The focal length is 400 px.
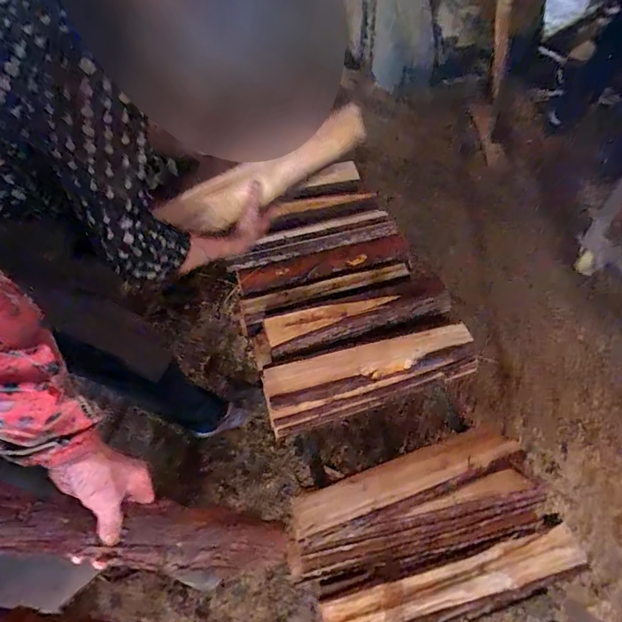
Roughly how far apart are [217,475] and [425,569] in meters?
0.60

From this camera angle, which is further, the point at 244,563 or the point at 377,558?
the point at 244,563

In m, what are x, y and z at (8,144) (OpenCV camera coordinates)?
(-0.345, -0.190, 0.459)

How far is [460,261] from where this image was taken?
1546 mm

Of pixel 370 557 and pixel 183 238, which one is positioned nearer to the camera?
pixel 183 238

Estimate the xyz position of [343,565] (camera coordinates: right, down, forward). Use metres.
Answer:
(0.062, 0.477, 0.756)

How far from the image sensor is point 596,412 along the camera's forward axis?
1.17 m

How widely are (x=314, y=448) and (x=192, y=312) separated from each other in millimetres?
674

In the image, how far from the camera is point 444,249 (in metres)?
1.54

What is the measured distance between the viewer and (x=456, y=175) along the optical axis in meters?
1.19

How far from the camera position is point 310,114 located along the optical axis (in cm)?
106.9

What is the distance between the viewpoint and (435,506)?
0.79 m

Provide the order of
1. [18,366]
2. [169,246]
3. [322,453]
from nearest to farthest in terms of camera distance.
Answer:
[18,366]
[169,246]
[322,453]

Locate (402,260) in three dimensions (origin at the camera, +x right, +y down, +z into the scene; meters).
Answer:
(0.285, -0.156, 1.257)

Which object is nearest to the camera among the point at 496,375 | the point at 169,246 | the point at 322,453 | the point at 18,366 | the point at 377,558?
the point at 18,366

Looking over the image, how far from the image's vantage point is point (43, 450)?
401mm

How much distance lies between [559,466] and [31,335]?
1.22 m

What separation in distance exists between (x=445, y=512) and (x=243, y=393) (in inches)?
26.69

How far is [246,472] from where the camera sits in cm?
111.3

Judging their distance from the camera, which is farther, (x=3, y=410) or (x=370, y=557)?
(x=370, y=557)

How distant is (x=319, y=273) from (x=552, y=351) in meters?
0.79

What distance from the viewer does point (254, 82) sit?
1.17 m

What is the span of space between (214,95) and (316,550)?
4.260 ft
